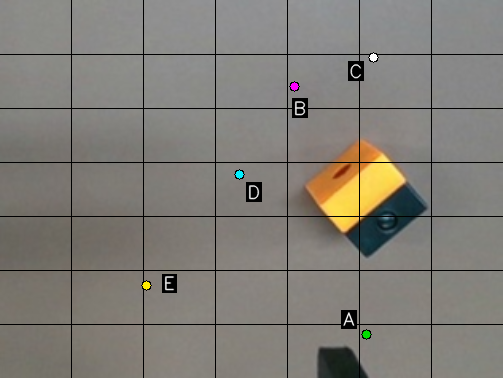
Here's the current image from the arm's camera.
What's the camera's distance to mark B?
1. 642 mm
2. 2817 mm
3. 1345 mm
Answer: 1. 642 mm
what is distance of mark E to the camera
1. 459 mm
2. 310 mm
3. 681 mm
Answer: 3. 681 mm
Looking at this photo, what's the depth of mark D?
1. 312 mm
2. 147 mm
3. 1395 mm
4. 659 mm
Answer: 4. 659 mm
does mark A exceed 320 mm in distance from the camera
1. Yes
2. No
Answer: 1. Yes
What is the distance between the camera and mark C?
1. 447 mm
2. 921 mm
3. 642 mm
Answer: 3. 642 mm
